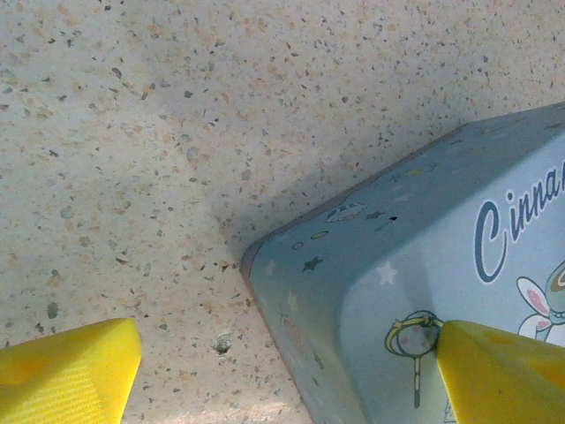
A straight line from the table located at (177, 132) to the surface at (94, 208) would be 41 mm long.
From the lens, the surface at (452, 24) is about 194 mm away.
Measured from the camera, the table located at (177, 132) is 133 mm away.
